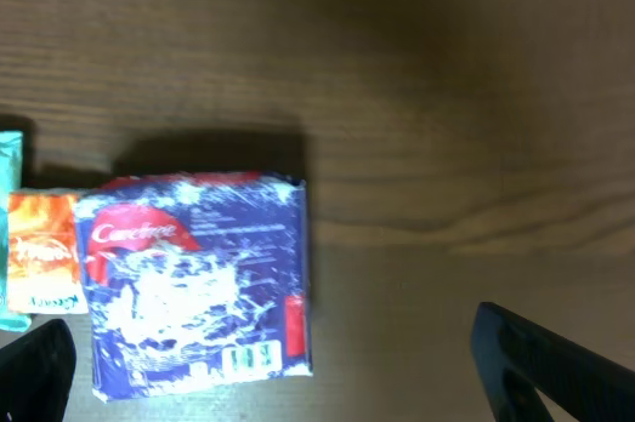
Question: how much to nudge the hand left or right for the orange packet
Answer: left: 12.7cm

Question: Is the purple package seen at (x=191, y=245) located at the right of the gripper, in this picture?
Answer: no

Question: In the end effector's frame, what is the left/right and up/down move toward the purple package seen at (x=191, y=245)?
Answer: left: 3.7cm; down: 3.2cm

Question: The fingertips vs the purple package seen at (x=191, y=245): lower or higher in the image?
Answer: lower

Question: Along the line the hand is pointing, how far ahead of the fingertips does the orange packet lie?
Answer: 11.8cm

